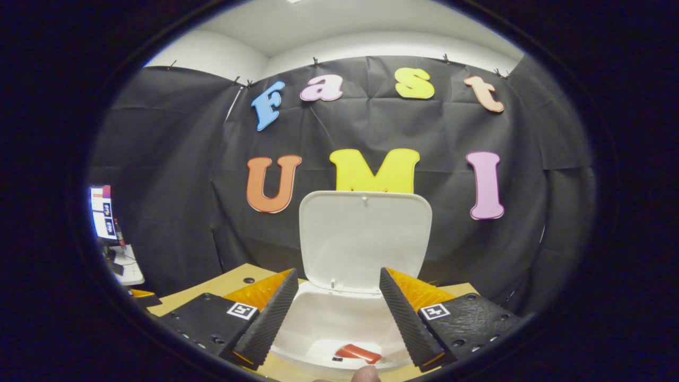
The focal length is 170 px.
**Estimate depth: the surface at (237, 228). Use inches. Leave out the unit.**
31.1

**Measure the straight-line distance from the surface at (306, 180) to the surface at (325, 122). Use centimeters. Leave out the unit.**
30.8

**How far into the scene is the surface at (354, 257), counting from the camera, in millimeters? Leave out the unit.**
240

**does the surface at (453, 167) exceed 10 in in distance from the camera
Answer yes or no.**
Yes

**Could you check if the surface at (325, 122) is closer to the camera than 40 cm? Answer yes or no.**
No

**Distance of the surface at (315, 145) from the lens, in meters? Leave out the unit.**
0.700

